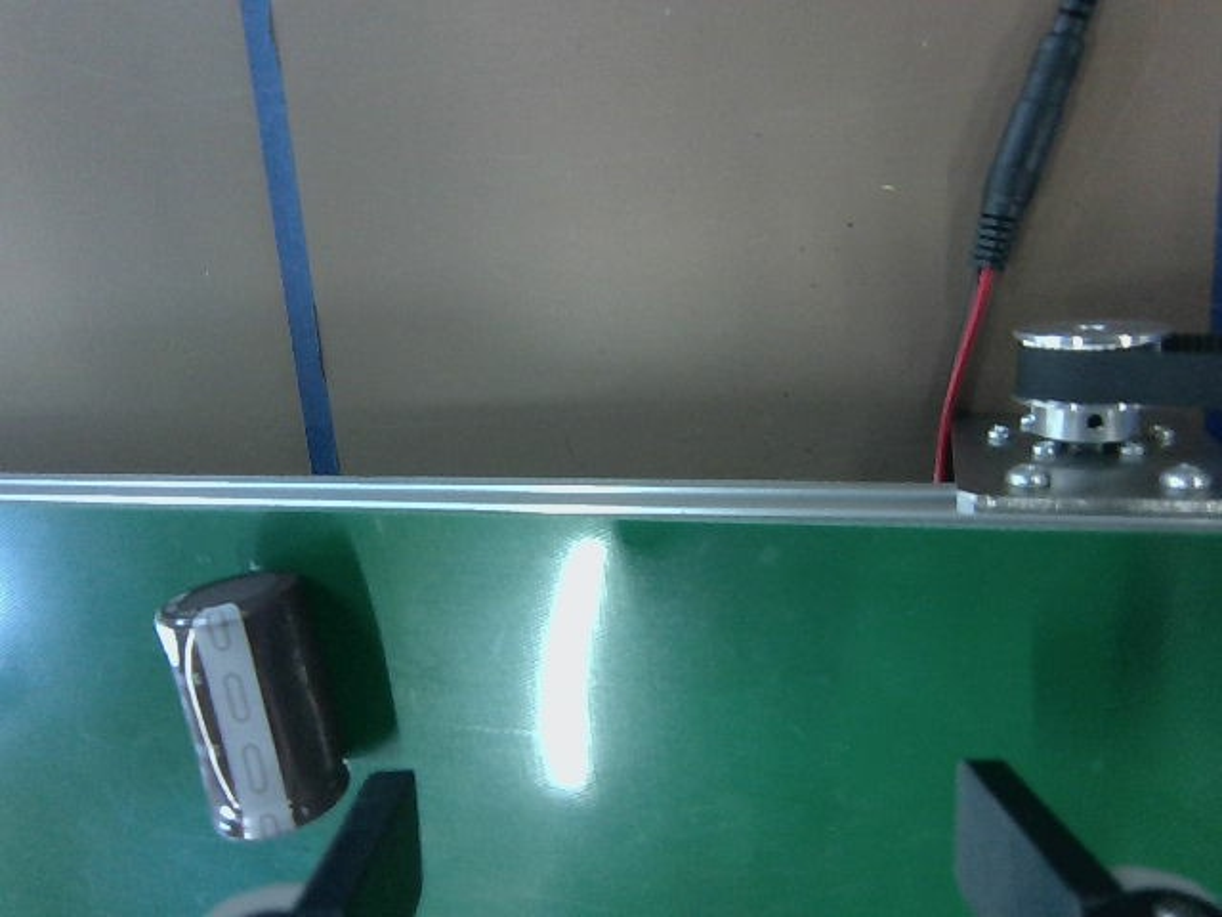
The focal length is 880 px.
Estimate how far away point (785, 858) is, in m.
0.184
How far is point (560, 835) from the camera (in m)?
0.200
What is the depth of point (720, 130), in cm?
21.7
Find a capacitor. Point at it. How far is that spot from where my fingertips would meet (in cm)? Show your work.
Where the fingertips would meet: pixel (682, 784), depth ≈ 16.0 cm
Capacitor: pixel (235, 635), depth ≈ 18.5 cm
Forward = object depth − fingertip depth = 18.5 − 16.0 = 2.5 cm
Right of the fingertips ≈ -9.2 cm
Down from the fingertips ≈ -2.2 cm
Straight-line distance = √(forward² + right² + down²) = √(2.5² + (-9.2)² + (-2.2)²) = 9.8 cm
